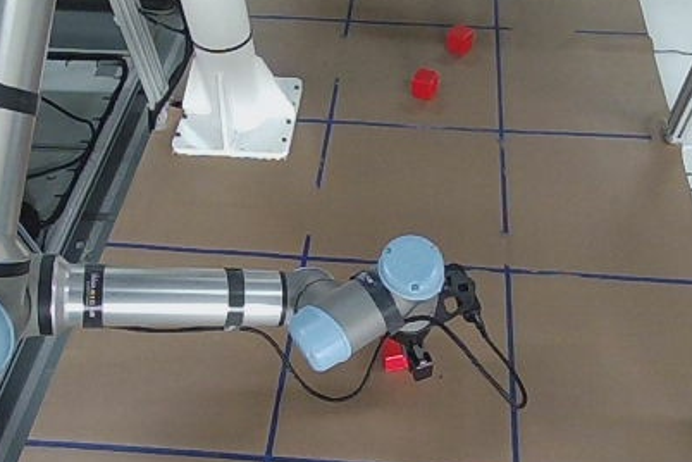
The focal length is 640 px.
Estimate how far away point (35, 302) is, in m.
0.701
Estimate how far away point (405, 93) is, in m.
1.546
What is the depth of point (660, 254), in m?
1.266
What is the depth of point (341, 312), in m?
0.719
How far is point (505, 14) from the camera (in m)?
1.733
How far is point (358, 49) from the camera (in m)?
1.643
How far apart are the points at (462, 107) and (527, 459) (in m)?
0.855
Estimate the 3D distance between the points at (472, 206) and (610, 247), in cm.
28.9
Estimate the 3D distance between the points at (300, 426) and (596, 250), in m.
0.671
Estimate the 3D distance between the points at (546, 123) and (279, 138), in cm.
61.9
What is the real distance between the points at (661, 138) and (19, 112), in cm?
130.4
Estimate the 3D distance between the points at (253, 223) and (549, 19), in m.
1.013
